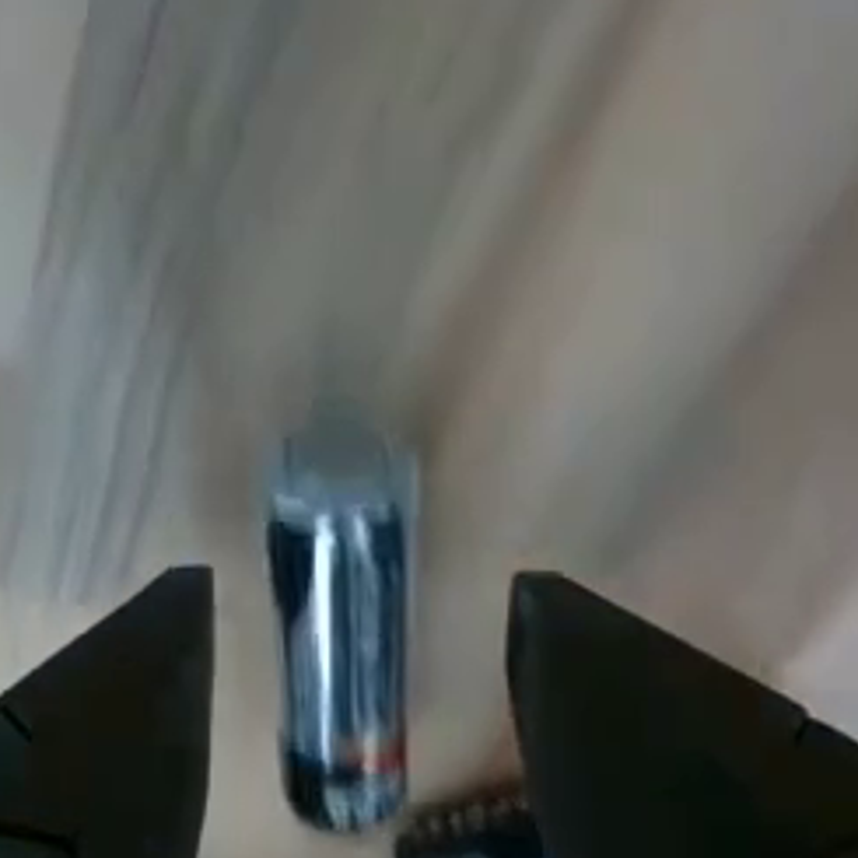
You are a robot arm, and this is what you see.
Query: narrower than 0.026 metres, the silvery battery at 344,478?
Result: yes
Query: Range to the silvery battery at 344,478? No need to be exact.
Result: ~10 centimetres
